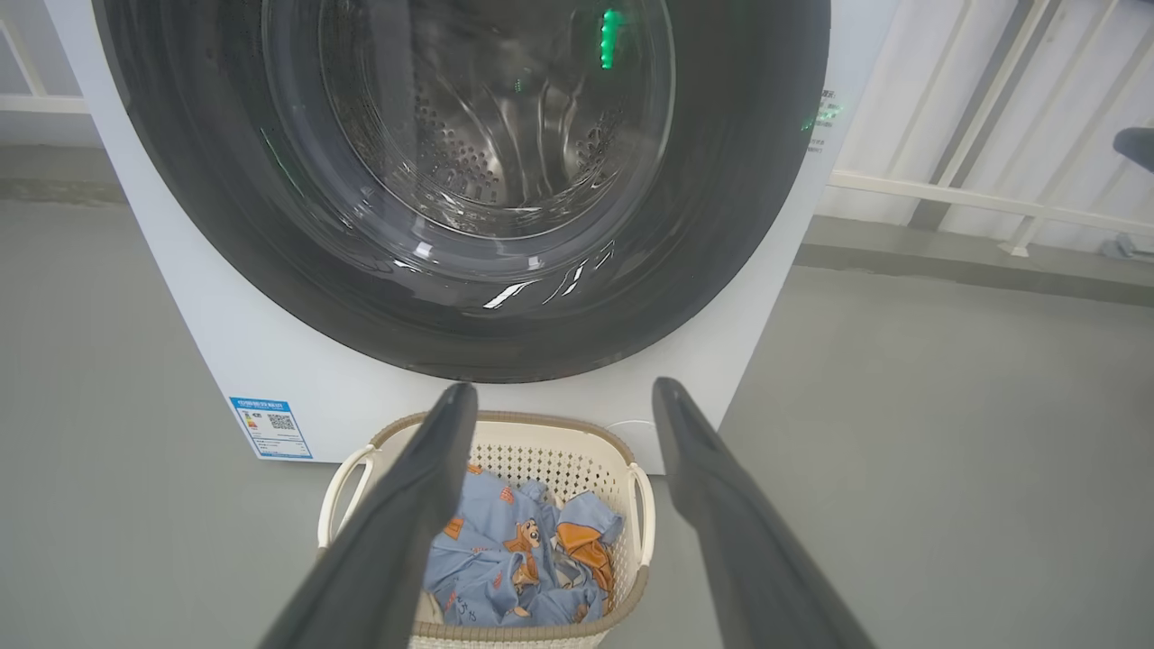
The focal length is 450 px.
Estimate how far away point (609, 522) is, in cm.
45.3
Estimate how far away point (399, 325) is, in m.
0.395
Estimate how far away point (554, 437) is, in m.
0.519
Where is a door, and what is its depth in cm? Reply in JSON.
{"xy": [720, 225], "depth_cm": 34.4}
